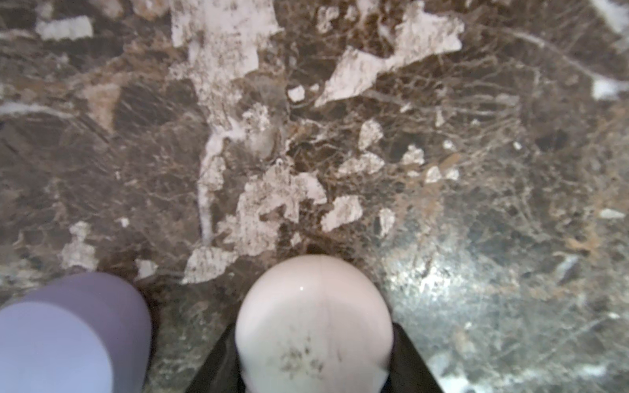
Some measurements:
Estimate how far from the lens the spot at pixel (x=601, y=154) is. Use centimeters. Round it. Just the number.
8
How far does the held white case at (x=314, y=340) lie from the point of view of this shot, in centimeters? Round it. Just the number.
7
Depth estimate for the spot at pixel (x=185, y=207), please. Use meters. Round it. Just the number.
0.09
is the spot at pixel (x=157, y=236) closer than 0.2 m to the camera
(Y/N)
Y.
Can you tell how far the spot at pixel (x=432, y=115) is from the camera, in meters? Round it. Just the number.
0.08
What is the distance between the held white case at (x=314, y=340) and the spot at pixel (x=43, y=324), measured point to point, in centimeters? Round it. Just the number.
7
